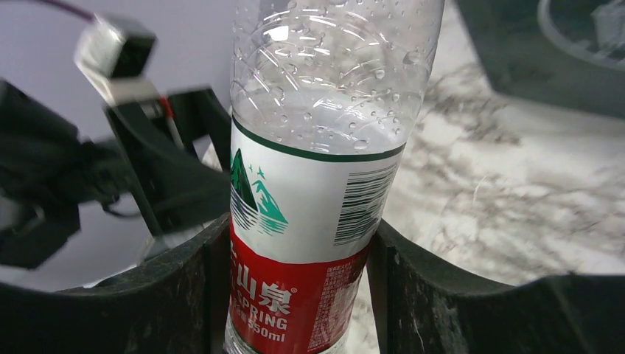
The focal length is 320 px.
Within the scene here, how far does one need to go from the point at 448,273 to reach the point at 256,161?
0.057 meters

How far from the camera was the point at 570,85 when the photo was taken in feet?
0.983

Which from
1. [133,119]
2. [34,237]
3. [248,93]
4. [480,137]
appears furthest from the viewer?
[480,137]

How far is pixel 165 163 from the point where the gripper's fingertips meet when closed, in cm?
12.6

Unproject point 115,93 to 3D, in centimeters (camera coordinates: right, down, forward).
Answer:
(-15.1, -6.5, 24.0)

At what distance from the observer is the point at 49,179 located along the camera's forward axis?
0.262 meters

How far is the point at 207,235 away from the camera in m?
0.112

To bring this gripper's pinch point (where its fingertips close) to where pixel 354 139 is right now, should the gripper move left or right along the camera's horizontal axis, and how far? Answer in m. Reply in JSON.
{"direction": "right", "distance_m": 0.017}

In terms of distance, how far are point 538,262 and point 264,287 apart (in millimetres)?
353

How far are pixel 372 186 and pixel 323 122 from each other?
2.4cm

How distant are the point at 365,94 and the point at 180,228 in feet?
0.652

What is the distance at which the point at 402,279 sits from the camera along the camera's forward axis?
0.082m

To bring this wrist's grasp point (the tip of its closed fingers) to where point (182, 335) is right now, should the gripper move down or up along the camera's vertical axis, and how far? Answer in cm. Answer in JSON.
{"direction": "down", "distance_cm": 2.1}

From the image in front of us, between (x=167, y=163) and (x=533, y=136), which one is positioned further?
(x=533, y=136)

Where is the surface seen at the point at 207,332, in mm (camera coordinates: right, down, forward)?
(-33, 47, 97)

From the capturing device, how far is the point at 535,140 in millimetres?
369

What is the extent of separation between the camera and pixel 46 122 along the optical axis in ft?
0.804

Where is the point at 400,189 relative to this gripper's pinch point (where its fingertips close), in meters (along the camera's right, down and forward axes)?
(0.126, -0.004, 0.297)

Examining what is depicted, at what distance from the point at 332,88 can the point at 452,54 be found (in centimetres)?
44.8

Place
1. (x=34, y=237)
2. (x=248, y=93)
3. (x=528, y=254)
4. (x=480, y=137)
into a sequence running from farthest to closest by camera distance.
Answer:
(x=480, y=137)
(x=528, y=254)
(x=34, y=237)
(x=248, y=93)

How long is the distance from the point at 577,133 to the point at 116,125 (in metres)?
0.443

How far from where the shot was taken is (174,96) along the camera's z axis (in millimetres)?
285

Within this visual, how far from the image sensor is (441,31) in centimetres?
47.3

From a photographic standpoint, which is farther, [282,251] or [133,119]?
[133,119]

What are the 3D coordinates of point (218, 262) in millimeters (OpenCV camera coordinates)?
(-33, 28, 109)

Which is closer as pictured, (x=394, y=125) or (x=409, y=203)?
(x=394, y=125)

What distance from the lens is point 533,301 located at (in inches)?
1.46
